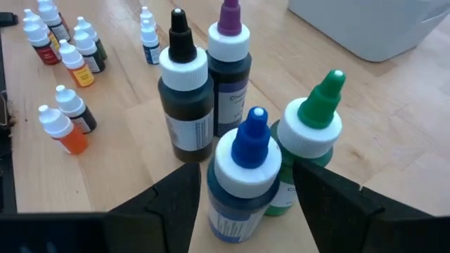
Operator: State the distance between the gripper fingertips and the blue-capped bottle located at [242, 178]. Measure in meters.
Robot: 0.022 meters
